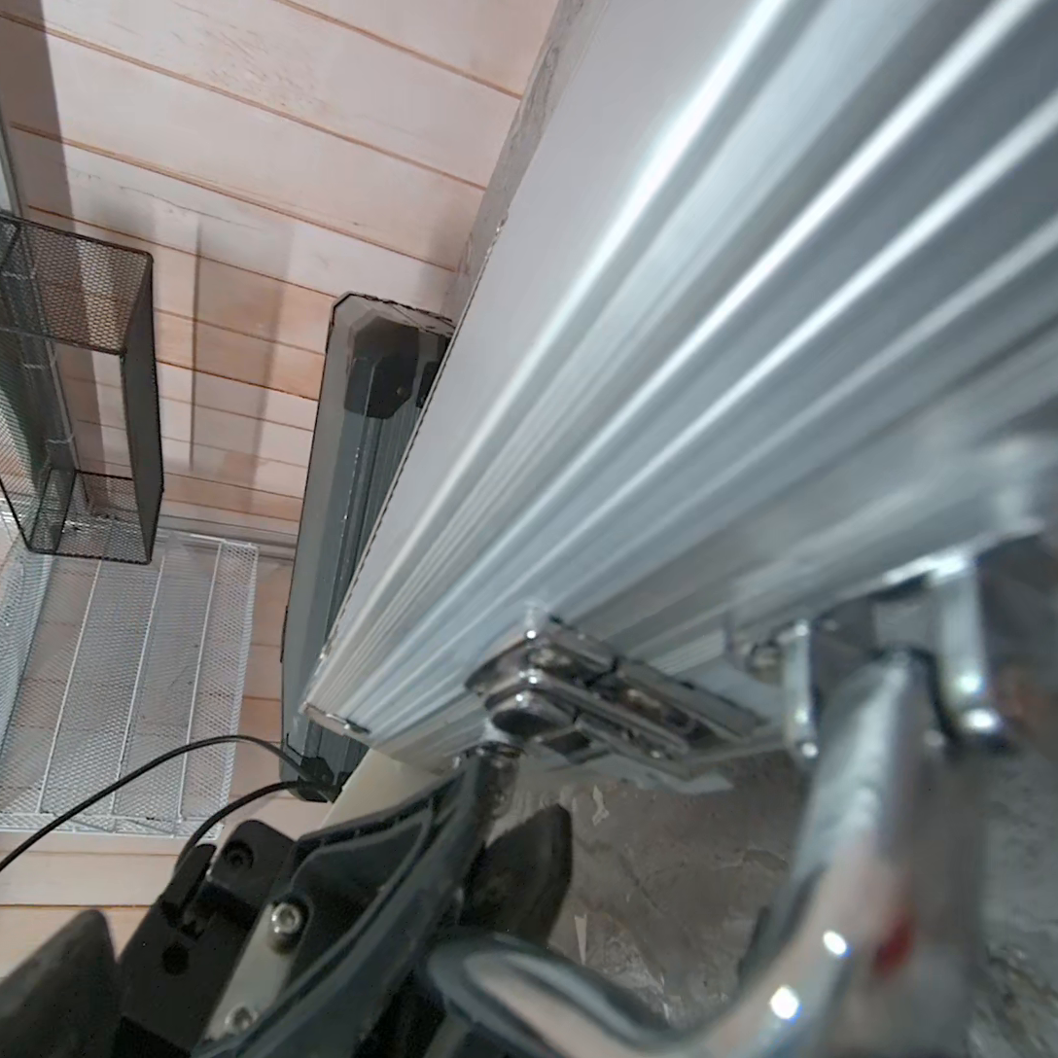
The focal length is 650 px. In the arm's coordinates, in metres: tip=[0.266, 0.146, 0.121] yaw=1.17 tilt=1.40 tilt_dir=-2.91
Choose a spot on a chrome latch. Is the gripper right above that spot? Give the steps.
Chrome latch: pixel (586, 697)
Going straight down, the gripper lands at: (480, 947)
Gap right in the picture ≈ 0.026 m
Gap up in the picture ≈ 0.029 m
Picture right, in the arm's axes = (cos(yaw), sin(yaw)) = (cos(1.17), sin(1.17)) = (0.390, 0.921)
Picture up, in the arm's axes = (-sin(yaw), cos(yaw)) = (-0.921, 0.390)
Move = gap right * picture right + gap up * picture up = 0.026 * (0.390, 0.921) + 0.029 * (-0.921, 0.390) = (-0.017, 0.035) m
Target = tip + move = (0.266, 0.146) + (-0.017, 0.035) = (0.249, 0.181) m
Length of the move = sqrt((-0.017)^2 + 0.035^2) = 0.039 m
Lined up (within 0.02 m)? 0.039 >= 0.02, so no
